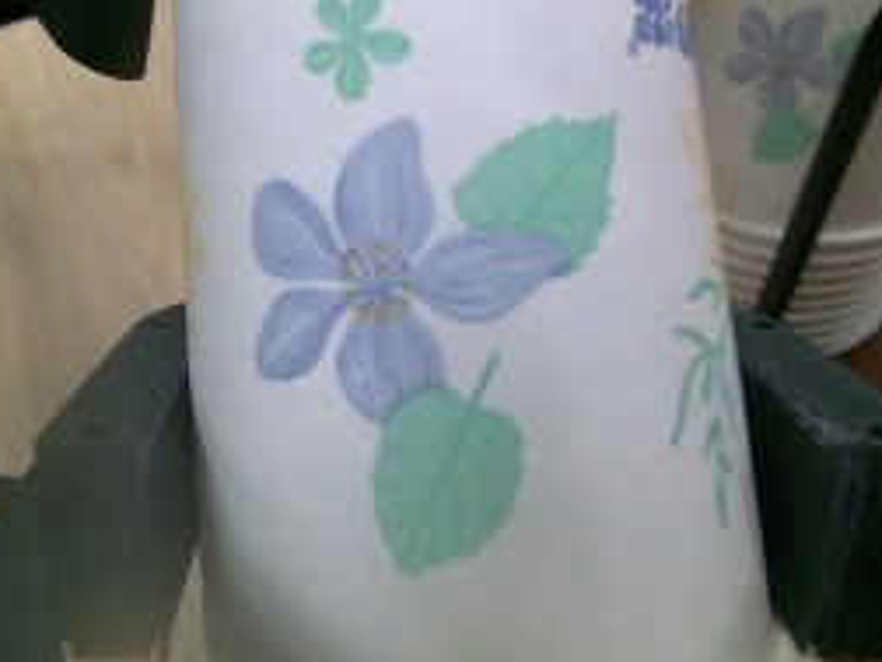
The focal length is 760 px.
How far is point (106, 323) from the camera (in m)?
0.256
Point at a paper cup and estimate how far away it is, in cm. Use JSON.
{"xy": [484, 562], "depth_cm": 5.2}
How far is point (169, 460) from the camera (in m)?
0.066
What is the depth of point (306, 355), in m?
0.055
